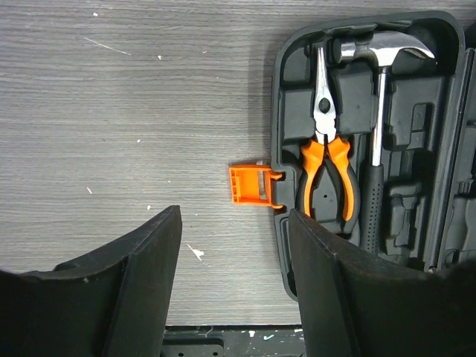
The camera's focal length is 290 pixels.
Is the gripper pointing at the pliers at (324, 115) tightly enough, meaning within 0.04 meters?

no

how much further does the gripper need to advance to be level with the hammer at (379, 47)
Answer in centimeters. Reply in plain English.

The remaining forward travel before the fingers are even with the hammer at (379, 47) is 13.2 centimeters.

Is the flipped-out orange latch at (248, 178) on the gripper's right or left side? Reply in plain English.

With the gripper as reference, the flipped-out orange latch at (248, 178) sits to the right.

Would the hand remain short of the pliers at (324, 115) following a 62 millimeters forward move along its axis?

yes

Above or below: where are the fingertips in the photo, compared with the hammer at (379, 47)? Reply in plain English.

The fingertips appear below the hammer at (379, 47) in the photo.

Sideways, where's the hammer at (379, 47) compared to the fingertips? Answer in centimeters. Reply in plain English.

The horizontal offset in the image from the tool tip to the hammer at (379, 47) is 10.9 centimeters right.

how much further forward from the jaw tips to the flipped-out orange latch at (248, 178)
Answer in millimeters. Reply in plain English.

The gripper's remaining advance to be level with the flipped-out orange latch at (248, 178) is 88 millimeters.

